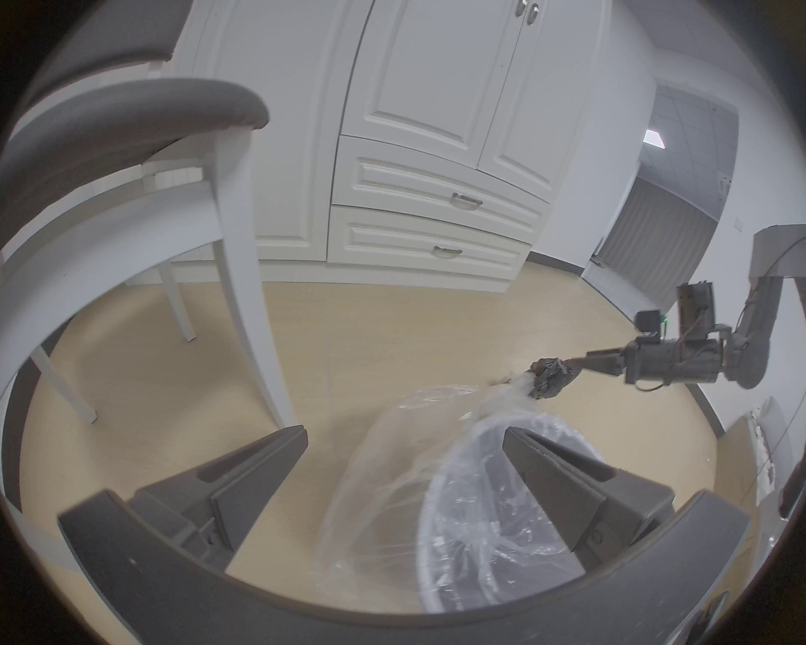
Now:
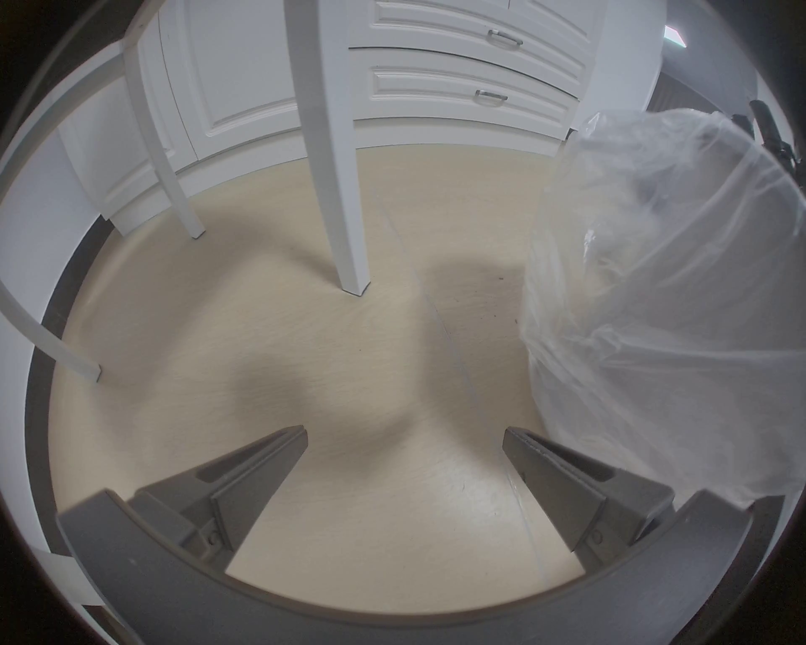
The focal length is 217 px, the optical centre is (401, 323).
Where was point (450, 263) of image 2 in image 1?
[358, 423]
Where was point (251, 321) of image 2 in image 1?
[220, 436]
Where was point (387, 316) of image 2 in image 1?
[304, 458]
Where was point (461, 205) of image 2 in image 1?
[387, 366]
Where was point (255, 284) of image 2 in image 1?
[226, 409]
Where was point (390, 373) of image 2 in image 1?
[298, 495]
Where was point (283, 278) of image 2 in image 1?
[245, 410]
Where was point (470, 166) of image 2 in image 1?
[414, 317]
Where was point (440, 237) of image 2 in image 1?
[359, 398]
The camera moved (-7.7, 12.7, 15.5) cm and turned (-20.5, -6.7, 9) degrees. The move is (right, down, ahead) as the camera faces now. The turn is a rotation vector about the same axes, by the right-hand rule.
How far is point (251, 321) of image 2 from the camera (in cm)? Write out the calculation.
Match in image 1: (220, 436)
Lens distortion: too large to triangulate
Depth by eye ≈ 22.3 cm
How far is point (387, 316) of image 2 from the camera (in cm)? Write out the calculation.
Match in image 1: (304, 458)
Lens distortion: too large to triangulate
Depth by eye ≈ 23.2 cm
